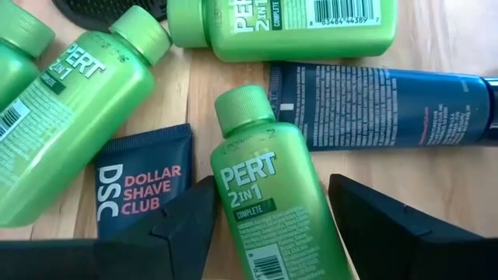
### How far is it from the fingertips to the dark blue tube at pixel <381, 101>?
54 mm from the fingertips.

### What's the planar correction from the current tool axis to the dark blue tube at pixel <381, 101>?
The sideways and vertical offset from the gripper's axis to the dark blue tube at pixel <381, 101> is 41 mm to the right and 34 mm up.

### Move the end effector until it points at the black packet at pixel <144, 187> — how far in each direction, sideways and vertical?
Just 57 mm to the left and 0 mm down.

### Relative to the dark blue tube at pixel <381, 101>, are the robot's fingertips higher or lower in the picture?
The robot's fingertips are lower in the picture.

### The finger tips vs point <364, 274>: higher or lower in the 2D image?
The finger tips are higher in the 2D image.

